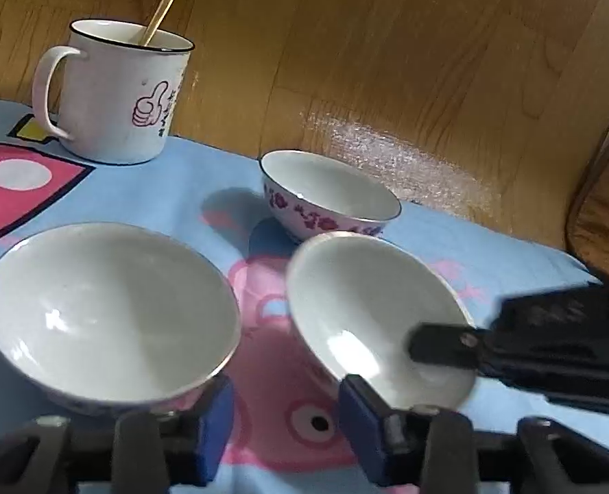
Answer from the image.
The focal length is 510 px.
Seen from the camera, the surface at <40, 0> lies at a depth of 38.3 cm.
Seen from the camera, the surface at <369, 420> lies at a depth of 10.9 cm.
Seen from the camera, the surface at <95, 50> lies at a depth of 28.9 cm.
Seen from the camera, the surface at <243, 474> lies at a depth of 17.0 cm.
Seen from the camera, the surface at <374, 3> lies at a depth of 41.8 cm.
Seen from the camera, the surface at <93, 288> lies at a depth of 19.3 cm.
